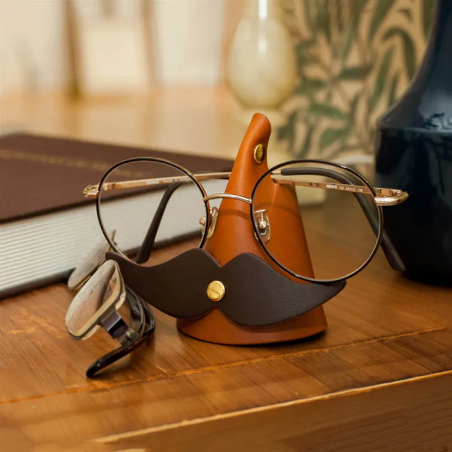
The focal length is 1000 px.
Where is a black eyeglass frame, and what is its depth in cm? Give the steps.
Pixel: (194, 177)
Edge pixels: (85, 188), (383, 229)
Span in pixels = sqrt((383 - 85)^2 + (229 - 188)^2) = 301 px
Physical span: about 11.4 cm
Distance from the camera = focal length * physical span / span in pixels = 1000 * 11.4 / 301 = 37.9 cm
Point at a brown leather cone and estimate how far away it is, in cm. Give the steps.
Pixel: (245, 240)
Edge pixels: (255, 342), (259, 113)
Span in pixels = sqrt((259 - 255)^2 + (342 - 113)^2) = 229 px
Physical span: about 8.3 cm
Distance from the camera = focal length * physical span / span in pixels = 1000 * 8.3 / 229 = 36.2 cm
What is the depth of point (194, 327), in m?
0.364
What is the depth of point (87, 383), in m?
0.332
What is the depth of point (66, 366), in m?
0.343
